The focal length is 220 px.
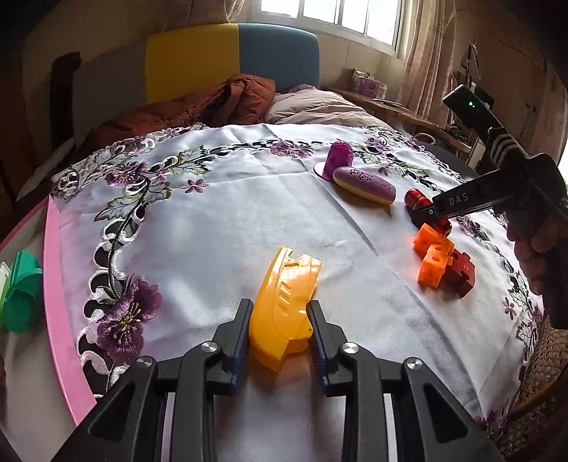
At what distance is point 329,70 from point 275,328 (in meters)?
1.471

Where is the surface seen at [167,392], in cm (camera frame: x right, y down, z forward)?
(-4.2, 5.4, 6.1)

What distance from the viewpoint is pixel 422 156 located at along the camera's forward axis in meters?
0.394

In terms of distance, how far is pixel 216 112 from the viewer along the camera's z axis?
1.672 feet

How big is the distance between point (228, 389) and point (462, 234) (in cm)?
29.9

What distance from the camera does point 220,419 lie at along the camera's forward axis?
0.263ft

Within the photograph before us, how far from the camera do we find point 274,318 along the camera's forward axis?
3.82 inches

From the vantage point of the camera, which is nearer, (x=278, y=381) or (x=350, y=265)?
(x=278, y=381)

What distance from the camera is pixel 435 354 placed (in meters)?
0.107

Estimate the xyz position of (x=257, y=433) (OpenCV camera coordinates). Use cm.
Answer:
(-1.1, 8.9, 7.7)

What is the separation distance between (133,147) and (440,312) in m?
0.448

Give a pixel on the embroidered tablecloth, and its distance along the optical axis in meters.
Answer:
[220,227], 0.170 meters

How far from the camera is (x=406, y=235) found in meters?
0.193

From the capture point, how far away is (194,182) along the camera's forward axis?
212 millimetres

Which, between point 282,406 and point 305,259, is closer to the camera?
point 282,406

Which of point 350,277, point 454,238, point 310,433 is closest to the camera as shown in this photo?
point 310,433

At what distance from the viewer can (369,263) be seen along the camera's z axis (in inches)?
6.32

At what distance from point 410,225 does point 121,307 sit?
0.271m
